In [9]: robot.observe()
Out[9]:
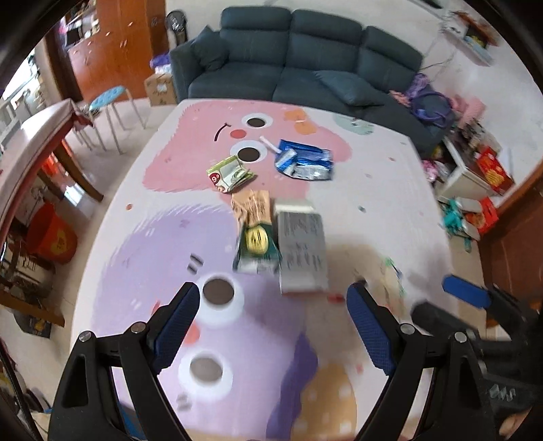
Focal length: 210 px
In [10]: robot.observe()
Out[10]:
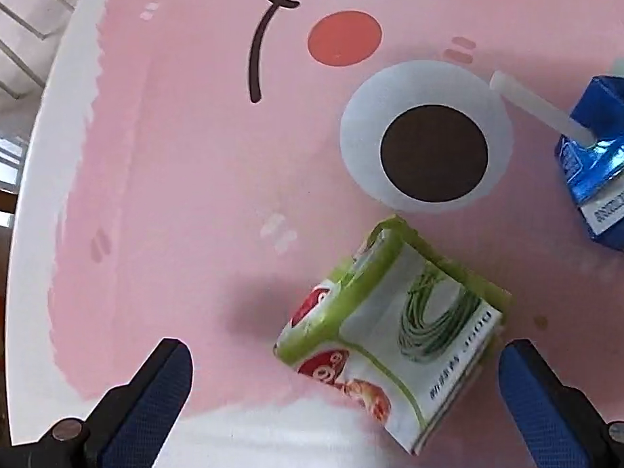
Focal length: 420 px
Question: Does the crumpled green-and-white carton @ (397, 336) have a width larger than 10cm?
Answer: no

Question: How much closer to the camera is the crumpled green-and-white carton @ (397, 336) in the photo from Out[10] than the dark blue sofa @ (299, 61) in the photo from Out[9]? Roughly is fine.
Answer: 117cm

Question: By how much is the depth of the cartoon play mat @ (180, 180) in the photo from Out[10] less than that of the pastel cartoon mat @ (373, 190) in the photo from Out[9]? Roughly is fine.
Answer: 18cm

